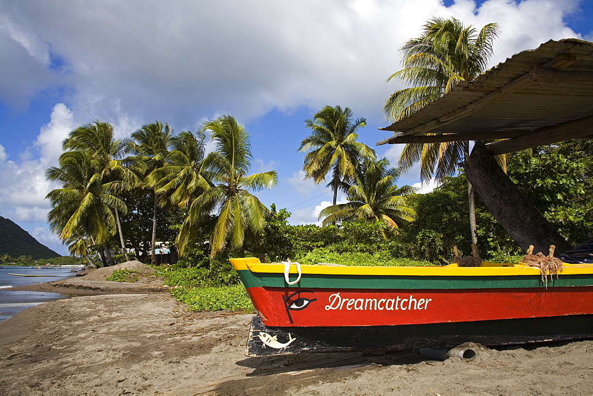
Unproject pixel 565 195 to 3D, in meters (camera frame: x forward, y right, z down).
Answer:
(11.40, 8.16, -0.06)

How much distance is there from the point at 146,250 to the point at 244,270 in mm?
27484

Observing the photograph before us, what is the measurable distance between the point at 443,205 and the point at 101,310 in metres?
11.4

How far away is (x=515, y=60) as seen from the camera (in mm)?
3996

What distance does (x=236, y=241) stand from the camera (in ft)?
44.9

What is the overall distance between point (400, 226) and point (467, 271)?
1869 centimetres

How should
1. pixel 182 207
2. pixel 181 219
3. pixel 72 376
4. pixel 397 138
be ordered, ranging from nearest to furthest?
1. pixel 72 376
2. pixel 397 138
3. pixel 182 207
4. pixel 181 219

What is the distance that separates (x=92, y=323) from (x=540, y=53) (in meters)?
8.97

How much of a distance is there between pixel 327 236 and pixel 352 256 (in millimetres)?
3454

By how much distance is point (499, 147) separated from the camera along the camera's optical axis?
789 cm

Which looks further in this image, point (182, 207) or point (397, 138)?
point (182, 207)

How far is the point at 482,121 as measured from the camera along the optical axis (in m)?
6.20

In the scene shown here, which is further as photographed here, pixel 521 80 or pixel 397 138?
pixel 397 138

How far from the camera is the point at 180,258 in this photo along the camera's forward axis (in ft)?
58.9

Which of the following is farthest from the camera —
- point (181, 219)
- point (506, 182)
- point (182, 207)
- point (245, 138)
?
point (181, 219)

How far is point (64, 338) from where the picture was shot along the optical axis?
22.5 feet

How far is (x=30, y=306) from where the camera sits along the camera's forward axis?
1244 centimetres

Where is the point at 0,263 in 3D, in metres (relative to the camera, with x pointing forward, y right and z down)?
(79.00, -62.19, 13.78)

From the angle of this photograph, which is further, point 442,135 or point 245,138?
point 245,138

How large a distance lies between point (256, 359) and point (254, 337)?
85 cm

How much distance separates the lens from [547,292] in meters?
4.73

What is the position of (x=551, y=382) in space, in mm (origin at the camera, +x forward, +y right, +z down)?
(3852, 2612, 1895)

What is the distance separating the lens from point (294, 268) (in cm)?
398
